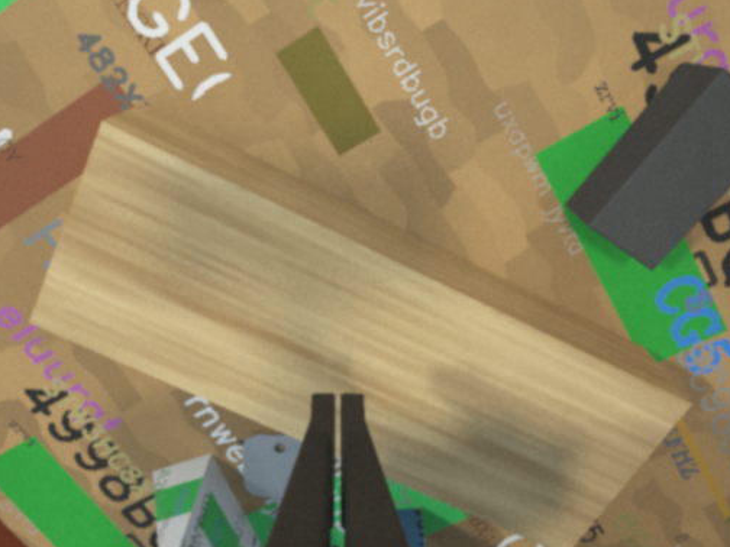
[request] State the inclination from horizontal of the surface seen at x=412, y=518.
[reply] approx. 90°
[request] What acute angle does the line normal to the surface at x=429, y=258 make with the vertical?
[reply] approx. 90°
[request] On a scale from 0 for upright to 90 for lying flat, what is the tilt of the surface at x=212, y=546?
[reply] approx. 0°
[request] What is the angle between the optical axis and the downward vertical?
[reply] approx. 23°
